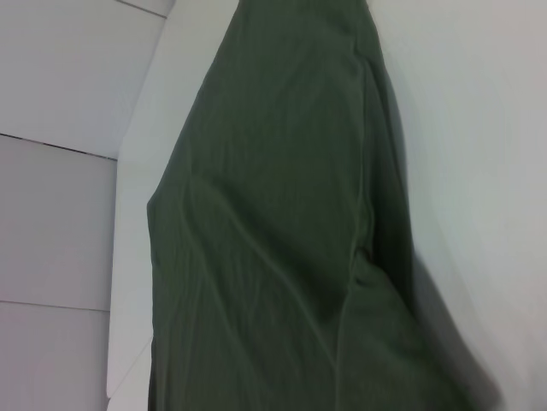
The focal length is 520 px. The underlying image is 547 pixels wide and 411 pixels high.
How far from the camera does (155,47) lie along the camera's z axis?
1007 mm

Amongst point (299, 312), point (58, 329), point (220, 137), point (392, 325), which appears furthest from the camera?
point (58, 329)

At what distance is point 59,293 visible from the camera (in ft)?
3.184

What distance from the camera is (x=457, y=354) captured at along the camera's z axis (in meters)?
0.229

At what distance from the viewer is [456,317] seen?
0.763ft

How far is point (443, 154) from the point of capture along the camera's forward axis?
259 mm

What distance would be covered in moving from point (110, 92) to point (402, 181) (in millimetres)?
904

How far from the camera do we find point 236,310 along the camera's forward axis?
1.470ft

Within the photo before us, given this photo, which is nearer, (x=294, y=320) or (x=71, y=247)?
(x=294, y=320)

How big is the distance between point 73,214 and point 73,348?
0.287 meters

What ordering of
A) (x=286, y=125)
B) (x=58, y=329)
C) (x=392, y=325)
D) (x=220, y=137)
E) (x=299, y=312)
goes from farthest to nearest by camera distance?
(x=58, y=329)
(x=220, y=137)
(x=286, y=125)
(x=299, y=312)
(x=392, y=325)

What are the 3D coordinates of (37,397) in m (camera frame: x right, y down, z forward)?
(-0.394, 0.312, 0.853)

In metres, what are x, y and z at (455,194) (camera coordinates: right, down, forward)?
(0.084, -0.006, 0.246)

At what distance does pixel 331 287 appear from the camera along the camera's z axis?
32.2 cm

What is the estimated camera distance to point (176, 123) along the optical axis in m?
0.779

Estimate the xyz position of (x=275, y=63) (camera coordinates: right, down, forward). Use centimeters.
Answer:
(-0.3, -13.0, 47.4)

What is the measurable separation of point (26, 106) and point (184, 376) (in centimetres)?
75.2

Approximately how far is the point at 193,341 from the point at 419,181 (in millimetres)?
340

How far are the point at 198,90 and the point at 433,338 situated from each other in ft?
1.732

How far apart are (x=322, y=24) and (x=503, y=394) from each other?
29.6cm

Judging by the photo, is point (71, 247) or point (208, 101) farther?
point (71, 247)

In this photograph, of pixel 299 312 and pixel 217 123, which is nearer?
pixel 299 312

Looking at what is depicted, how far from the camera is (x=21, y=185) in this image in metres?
1.056
